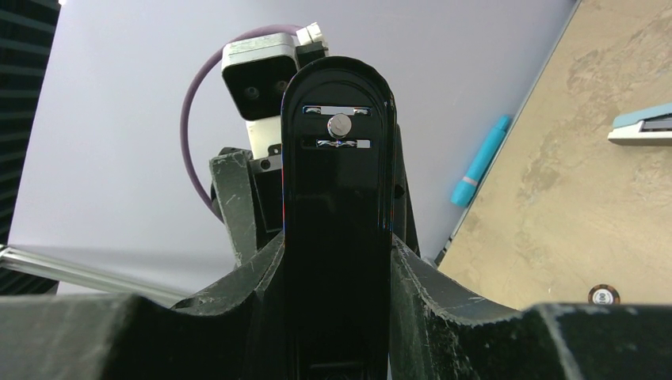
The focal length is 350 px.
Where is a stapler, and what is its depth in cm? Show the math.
Position in the image: (643, 127)
Edges: (639, 111), (639, 145)
Size in pixels = 145 - 111 = 34 px
Actual size ≈ 4.7 cm
Depth = focal length · actual size / size in pixels = 350 · 4.7 / 34 = 48.4 cm
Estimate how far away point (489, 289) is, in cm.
66.0
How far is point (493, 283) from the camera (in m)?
0.656
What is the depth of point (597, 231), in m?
0.497
